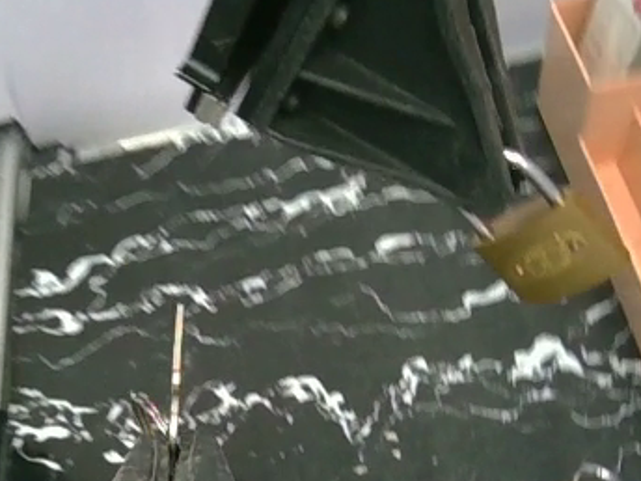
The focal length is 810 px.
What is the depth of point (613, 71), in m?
0.496
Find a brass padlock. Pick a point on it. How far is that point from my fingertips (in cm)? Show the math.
Where the fingertips would meet: at (176, 453), depth ≈ 14.9 cm
Brass padlock: at (550, 247), depth ≈ 25.2 cm
Ahead = object depth − fingertip depth = 25.2 − 14.9 = 10.3 cm
Right of the fingertips ≈ 11.1 cm
Down from the fingertips ≈ -5.2 cm
Straight-line distance = √(ahead² + right² + down²) = √(10.3² + 11.1² + (-5.2)²) = 16.0 cm
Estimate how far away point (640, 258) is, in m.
0.486
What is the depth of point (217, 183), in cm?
62.7
